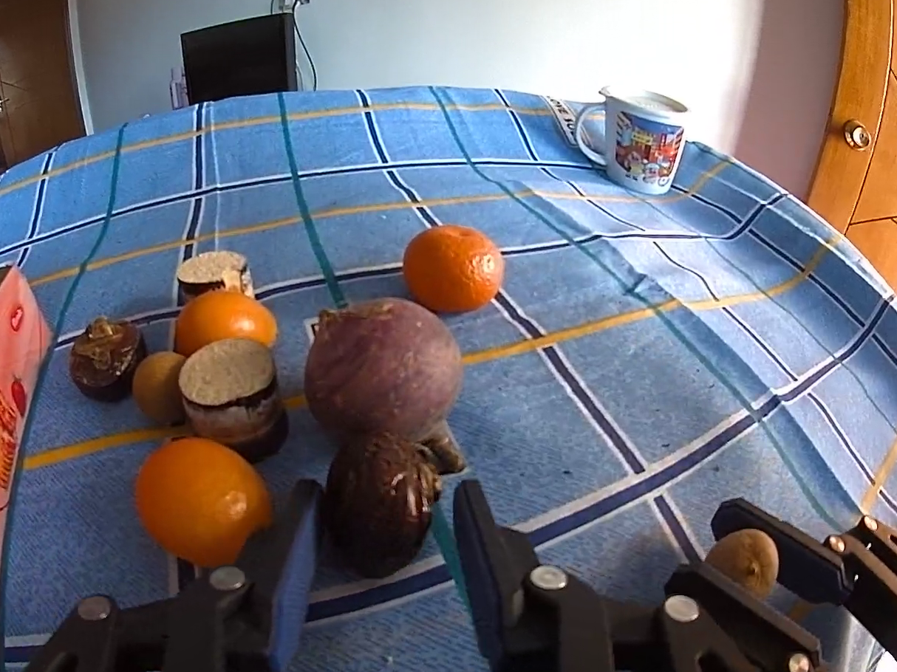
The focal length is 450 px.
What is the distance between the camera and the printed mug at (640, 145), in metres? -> about 0.339 metres
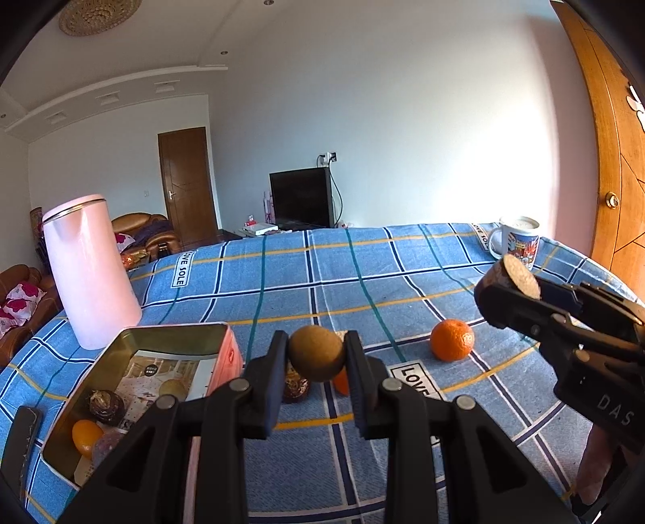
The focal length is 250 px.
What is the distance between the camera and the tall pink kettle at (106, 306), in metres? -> about 0.258 metres
